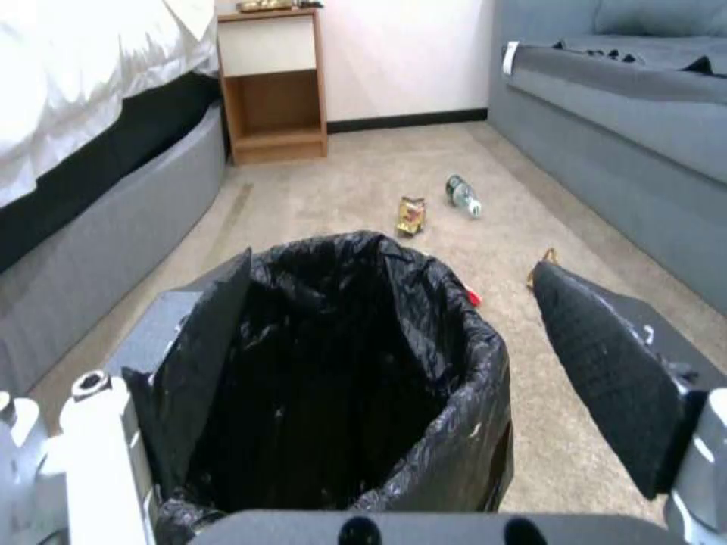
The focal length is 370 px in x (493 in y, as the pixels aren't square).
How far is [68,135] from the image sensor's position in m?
0.650

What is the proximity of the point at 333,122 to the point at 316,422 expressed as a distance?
5.228 feet

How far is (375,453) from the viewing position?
0.442 meters

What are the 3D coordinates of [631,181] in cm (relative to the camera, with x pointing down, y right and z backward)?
(-16.6, 65.6, -90.0)

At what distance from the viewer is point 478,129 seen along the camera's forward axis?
180.2 cm

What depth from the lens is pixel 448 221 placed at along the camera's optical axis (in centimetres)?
108.4

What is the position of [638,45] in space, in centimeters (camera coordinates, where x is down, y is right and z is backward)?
(-48.7, 78.5, -105.0)

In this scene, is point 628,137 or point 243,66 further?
point 243,66

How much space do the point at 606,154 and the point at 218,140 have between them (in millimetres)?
1271

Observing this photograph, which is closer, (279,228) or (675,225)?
(675,225)

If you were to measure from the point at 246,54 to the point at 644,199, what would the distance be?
1352 mm

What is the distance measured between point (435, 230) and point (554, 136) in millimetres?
539

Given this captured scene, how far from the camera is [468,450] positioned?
211mm

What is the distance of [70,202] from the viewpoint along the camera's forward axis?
0.707 metres

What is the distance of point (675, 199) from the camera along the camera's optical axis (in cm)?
78.2

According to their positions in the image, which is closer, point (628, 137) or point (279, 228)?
point (628, 137)

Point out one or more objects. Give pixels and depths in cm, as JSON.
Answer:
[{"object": "bin", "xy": [356, 363], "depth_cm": 41.4}]

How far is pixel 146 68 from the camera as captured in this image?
93.4cm
